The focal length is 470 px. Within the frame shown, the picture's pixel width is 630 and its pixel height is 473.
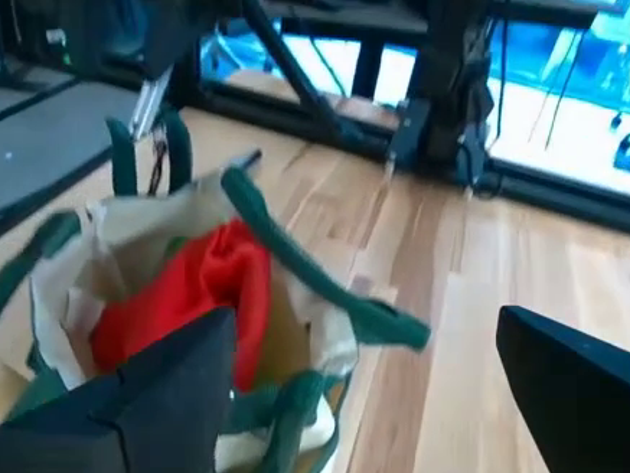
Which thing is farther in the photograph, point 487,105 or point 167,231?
point 487,105

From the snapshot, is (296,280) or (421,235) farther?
(421,235)

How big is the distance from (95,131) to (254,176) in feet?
6.232

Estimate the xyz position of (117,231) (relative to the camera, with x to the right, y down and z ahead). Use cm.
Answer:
(-12.0, -0.3, 28.7)

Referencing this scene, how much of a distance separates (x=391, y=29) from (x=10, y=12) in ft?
7.855

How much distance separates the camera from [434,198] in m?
0.581

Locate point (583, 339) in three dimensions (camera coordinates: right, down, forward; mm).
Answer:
(49, 19, 83)

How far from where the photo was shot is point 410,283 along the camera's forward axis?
460mm

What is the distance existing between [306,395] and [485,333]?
0.895ft

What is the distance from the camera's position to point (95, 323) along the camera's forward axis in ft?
0.872

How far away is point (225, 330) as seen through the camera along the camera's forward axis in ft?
0.314

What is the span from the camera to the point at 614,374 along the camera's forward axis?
2.70 inches

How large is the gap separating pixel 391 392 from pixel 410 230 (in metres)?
0.214

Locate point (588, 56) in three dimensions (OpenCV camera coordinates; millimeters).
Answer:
(1652, -1083, 2752)

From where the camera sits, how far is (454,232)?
1.743 ft

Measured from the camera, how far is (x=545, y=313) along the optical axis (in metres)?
0.450

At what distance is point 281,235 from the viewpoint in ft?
0.841

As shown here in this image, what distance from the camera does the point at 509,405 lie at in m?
0.366

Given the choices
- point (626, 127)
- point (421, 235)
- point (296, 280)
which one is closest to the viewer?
point (296, 280)

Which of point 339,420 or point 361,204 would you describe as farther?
point 361,204

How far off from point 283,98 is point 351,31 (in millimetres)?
337

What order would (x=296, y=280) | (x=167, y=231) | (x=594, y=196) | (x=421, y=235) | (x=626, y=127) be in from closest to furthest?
1. (x=296, y=280)
2. (x=167, y=231)
3. (x=421, y=235)
4. (x=594, y=196)
5. (x=626, y=127)

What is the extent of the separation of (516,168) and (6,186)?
1.861 m
